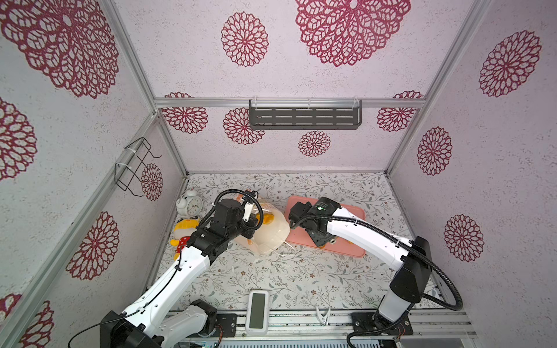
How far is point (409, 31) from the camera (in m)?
0.763
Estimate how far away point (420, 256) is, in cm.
42.6
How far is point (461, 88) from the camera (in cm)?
78.7
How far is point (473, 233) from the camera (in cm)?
75.7
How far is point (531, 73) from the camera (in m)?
0.579
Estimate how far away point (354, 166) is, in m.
1.273
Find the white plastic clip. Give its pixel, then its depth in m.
(323, 320), 0.753 m
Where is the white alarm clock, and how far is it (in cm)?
(191, 205), 99.9 cm
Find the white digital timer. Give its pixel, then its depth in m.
(257, 322), 0.724 m
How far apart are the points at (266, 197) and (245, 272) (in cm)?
40.5
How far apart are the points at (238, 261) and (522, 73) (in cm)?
109.1
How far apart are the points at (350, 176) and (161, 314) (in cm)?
107.7
